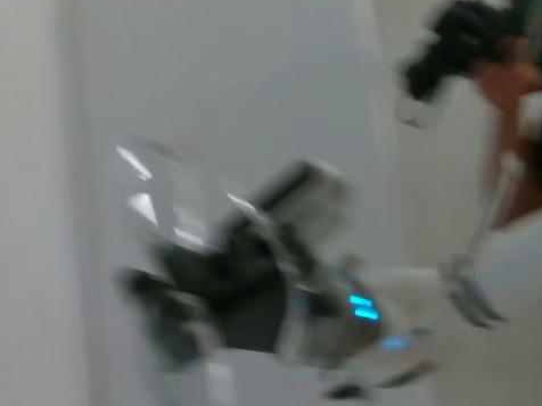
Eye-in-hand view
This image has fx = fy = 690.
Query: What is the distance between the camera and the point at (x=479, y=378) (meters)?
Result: 1.71
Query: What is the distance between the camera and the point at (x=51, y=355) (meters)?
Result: 0.77
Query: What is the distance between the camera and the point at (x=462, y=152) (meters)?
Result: 1.80
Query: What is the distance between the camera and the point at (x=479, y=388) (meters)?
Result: 1.71
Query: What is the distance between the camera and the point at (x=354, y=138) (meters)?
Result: 0.82
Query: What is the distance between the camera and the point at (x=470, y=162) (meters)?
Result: 1.79
